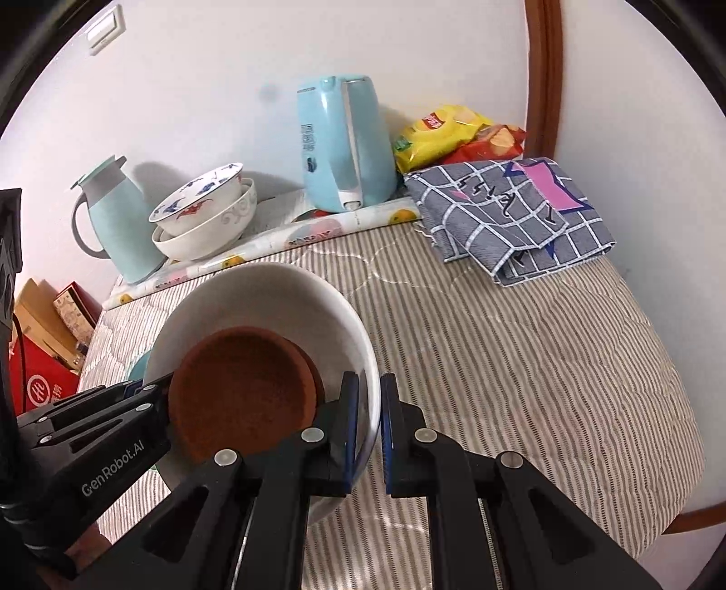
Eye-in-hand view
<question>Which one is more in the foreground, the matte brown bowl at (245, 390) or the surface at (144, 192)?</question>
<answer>The matte brown bowl at (245, 390).</answer>
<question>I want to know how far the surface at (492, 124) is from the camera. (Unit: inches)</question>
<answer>13.5 inches.</answer>
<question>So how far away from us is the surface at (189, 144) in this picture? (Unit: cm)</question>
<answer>37.2 centimetres.</answer>
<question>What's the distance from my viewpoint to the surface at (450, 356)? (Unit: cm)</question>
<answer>25.2 centimetres.</answer>
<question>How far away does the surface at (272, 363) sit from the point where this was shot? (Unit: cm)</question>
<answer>12.0 centimetres.</answer>
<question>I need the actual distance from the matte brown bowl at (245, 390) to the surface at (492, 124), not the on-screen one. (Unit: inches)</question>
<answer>18.8 inches.</answer>
